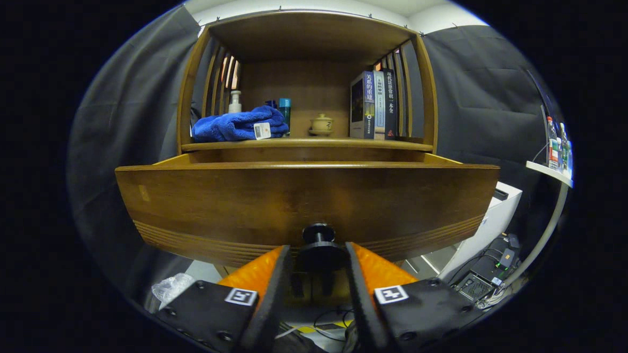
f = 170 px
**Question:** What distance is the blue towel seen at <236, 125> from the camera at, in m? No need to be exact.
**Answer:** About 0.28 meters.

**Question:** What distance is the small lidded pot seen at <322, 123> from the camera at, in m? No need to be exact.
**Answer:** About 0.56 meters.

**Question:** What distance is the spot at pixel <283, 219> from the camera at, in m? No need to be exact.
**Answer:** About 0.14 meters.

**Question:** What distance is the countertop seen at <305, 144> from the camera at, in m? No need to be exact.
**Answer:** About 0.31 meters.

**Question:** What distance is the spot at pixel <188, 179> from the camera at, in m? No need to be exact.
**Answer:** About 0.13 meters.

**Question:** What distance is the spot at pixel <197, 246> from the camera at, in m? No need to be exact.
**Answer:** About 0.15 meters.

